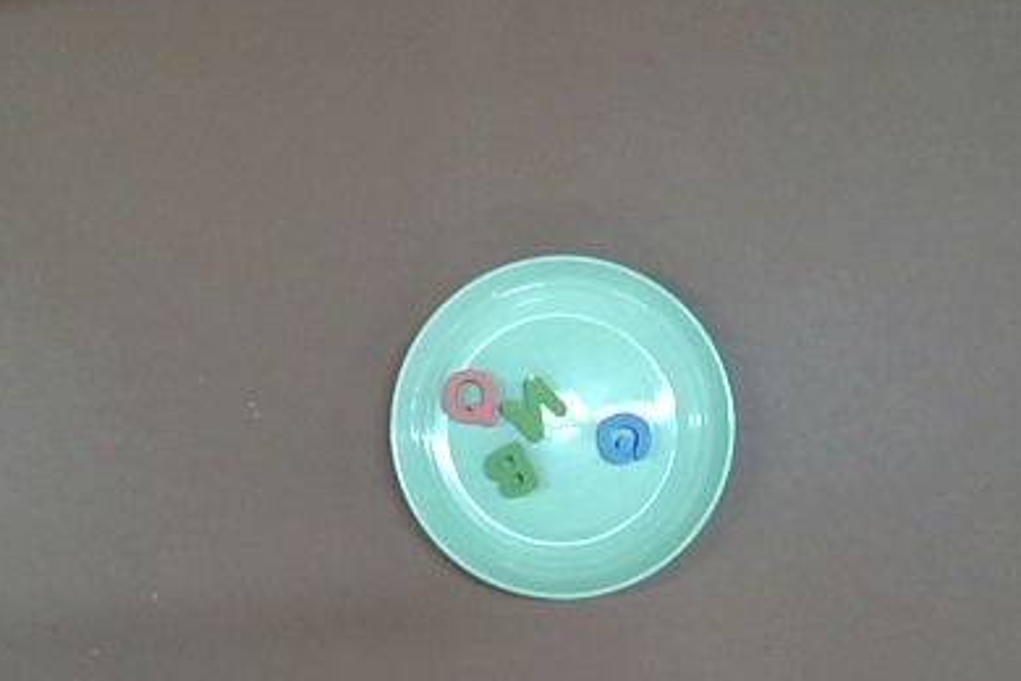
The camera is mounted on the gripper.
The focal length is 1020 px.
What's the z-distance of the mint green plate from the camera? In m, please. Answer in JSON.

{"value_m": 0.600}

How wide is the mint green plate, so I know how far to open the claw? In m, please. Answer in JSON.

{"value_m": 0.198}

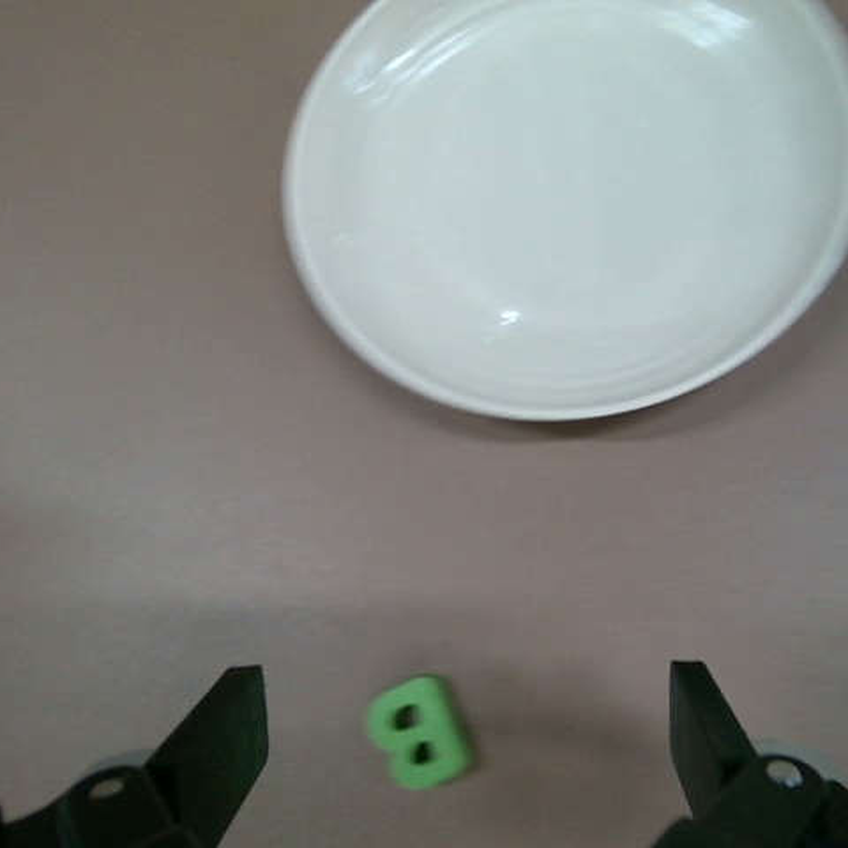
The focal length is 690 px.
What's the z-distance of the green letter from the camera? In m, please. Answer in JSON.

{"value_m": 0.219}

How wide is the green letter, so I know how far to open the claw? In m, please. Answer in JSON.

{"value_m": 0.025}

